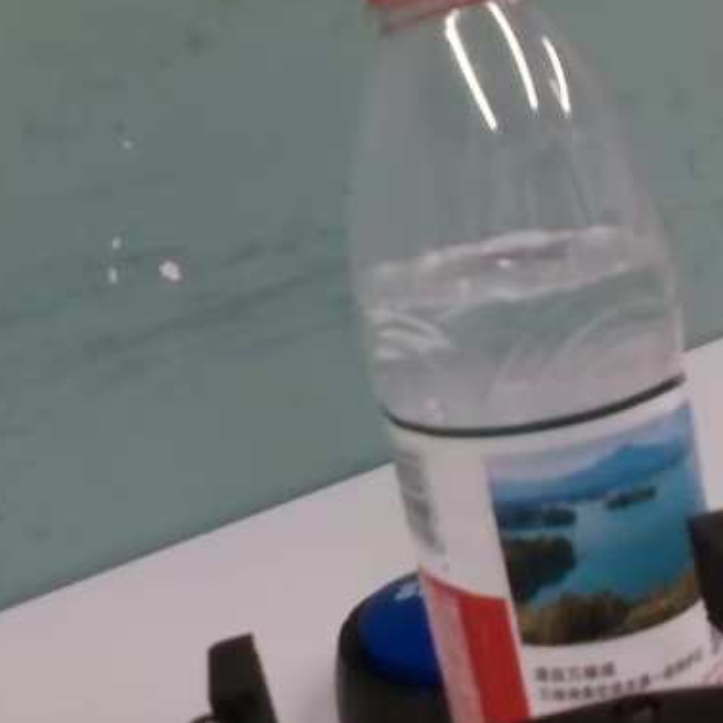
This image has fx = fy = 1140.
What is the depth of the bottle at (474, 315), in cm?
21.4
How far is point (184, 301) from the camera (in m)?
0.518
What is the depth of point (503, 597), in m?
0.229
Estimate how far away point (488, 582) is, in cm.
22.9
